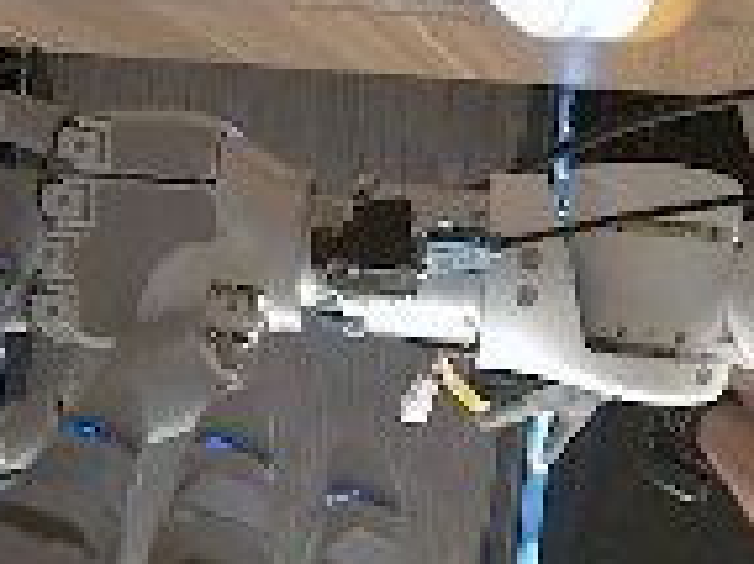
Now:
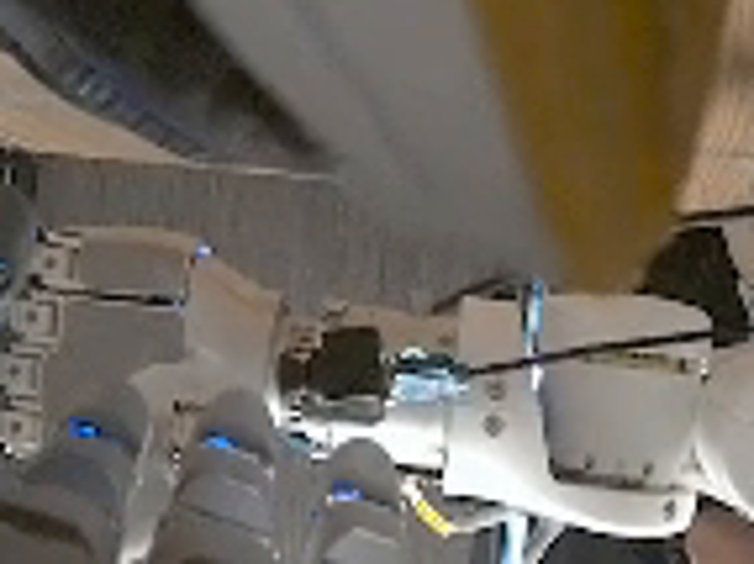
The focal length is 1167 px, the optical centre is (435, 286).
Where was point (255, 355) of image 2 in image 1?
[287, 233]
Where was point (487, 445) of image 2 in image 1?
[519, 316]
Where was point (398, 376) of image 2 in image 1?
[430, 248]
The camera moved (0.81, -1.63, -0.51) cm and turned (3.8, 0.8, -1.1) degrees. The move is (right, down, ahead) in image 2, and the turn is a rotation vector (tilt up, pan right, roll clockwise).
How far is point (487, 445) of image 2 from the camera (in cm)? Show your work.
Match in image 1: (519, 316)
Lens distortion: small, but non-square pixels can throw off triangulation
Estimated depth ≈ 50.1 cm
